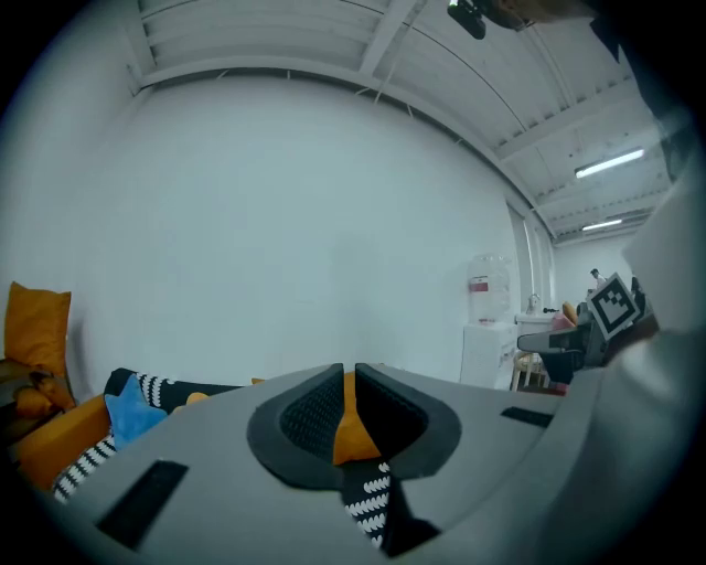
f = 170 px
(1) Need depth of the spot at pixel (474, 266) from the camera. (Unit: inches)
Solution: 40.2 inches
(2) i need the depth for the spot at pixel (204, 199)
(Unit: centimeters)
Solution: 57.5 centimeters
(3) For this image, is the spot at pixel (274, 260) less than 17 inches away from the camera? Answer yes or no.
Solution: no
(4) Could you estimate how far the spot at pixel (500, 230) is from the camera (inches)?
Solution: 55.3 inches
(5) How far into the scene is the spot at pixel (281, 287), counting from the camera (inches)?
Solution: 26.2 inches
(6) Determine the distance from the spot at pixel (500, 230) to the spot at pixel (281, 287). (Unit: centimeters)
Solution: 216.1 centimeters
